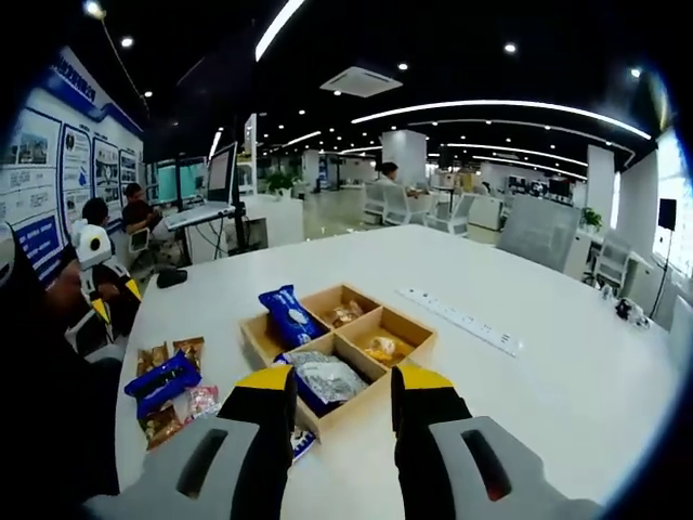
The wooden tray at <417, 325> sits 0.30 meters from the camera.
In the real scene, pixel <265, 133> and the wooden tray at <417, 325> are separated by 5.89 meters, point to point.
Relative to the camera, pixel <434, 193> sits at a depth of 3.37 meters.
